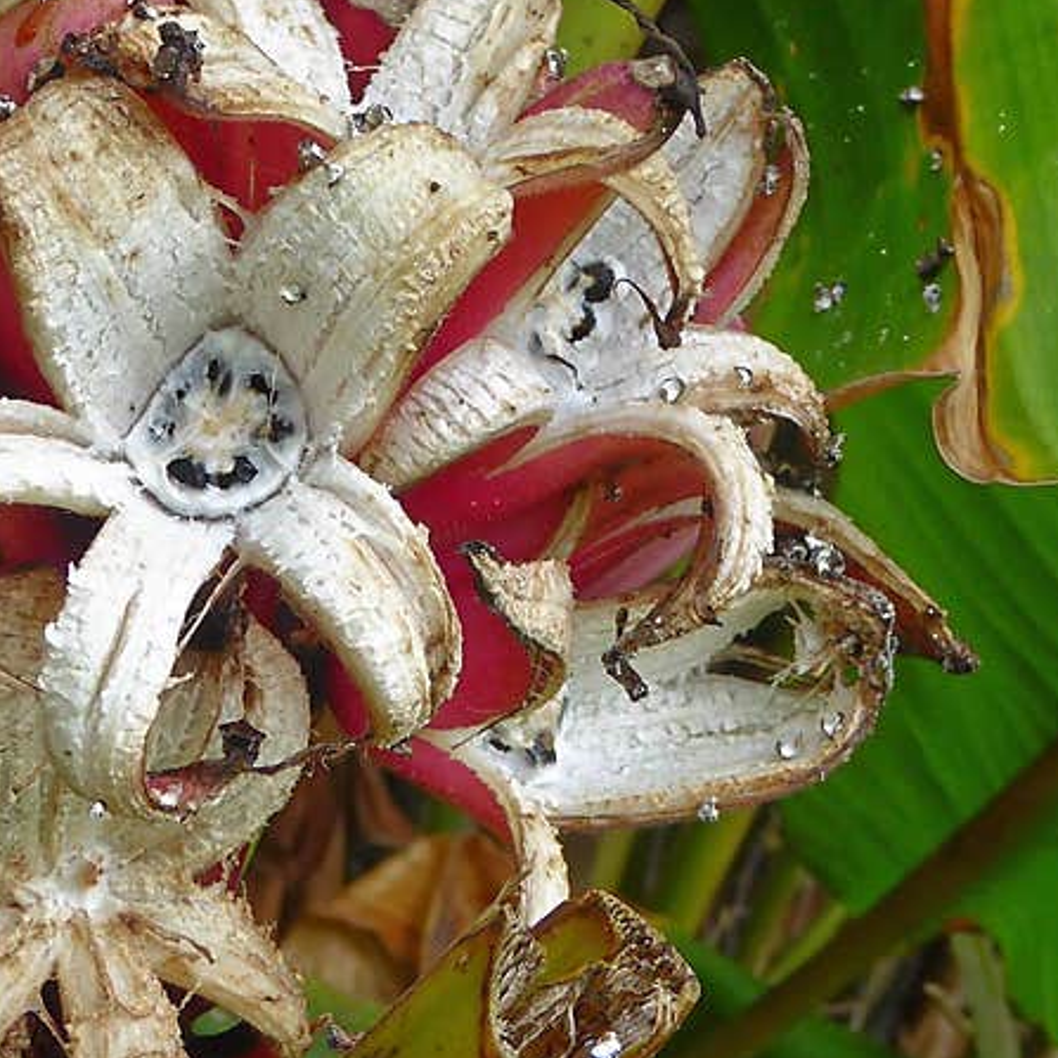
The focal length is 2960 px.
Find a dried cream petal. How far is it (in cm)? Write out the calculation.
Position in the image: (701, 706)
Opposite edges: (484, 777), (891, 640)
Size in pixels = sqrt((891 - 484)**2 + (777 - 640)**2) = 429 px
True size ~ 4.7 cm
Depth = focal length * true size / size in pixels = 2960 * 4.7 / 429 = 32.4 cm
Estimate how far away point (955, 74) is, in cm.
33.1
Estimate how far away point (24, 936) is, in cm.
28.2
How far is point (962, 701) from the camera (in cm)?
46.5
